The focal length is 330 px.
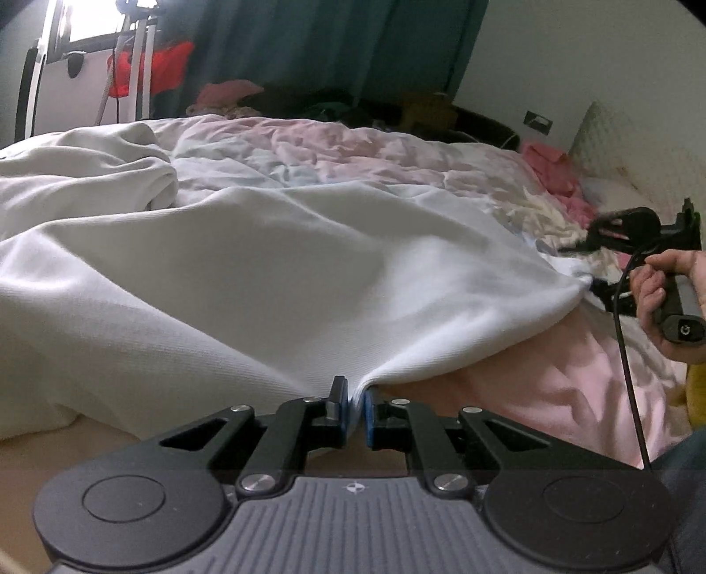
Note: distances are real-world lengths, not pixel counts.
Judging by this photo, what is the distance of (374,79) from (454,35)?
2.061 feet

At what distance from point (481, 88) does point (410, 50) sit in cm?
47.9

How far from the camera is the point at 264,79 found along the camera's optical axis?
4.020 feet

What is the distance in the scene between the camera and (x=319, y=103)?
46.14 inches

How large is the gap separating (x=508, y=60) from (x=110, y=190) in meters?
1.983

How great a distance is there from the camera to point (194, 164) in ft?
1.221

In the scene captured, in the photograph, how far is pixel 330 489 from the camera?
0.058m

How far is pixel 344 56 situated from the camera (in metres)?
1.284

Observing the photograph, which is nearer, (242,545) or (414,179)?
(242,545)

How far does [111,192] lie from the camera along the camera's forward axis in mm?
194

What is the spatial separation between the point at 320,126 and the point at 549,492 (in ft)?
2.132

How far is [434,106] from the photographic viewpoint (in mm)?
1387

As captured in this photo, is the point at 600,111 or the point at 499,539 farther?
the point at 600,111

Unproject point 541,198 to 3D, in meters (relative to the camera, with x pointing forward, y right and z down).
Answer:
(0.679, 0.459, -0.271)

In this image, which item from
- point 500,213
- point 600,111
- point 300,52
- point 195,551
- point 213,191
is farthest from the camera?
point 300,52

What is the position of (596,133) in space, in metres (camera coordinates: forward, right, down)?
(0.946, 1.013, -0.734)

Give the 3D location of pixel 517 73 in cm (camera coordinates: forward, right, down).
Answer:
(127.2, 88.2, -126.7)

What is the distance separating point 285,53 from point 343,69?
31.5 centimetres

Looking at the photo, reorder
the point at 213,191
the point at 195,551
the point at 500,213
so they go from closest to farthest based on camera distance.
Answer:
1. the point at 195,551
2. the point at 213,191
3. the point at 500,213

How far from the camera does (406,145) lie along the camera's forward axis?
62.7 centimetres

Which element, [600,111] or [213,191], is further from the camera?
[600,111]

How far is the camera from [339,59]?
1286mm

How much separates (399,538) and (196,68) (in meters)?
1.653
